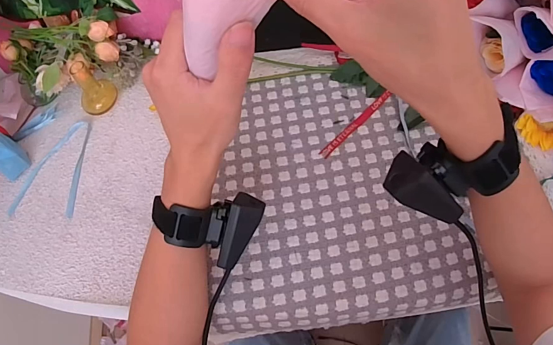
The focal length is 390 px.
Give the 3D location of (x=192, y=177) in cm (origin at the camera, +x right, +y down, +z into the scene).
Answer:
(-6.8, 0.5, 31.0)

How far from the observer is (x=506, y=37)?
0.361 meters

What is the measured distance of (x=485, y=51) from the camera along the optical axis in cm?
42.0

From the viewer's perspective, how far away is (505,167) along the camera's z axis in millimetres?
219

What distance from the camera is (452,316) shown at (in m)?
0.606

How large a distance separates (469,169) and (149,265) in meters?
0.274

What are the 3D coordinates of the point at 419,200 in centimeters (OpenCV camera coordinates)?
(9.8, 2.0, 25.4)

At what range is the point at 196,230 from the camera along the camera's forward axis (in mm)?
320

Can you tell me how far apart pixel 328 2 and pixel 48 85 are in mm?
429

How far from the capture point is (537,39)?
0.361m

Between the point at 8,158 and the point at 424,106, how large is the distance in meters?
0.524

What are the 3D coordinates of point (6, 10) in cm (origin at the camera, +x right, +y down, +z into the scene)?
(-42.1, -24.5, 45.4)

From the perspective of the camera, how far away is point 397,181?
256 millimetres

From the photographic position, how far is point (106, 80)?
0.505 metres

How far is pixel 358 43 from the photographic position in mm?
197

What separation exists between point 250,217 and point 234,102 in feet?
0.377

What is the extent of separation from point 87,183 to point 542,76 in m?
0.591
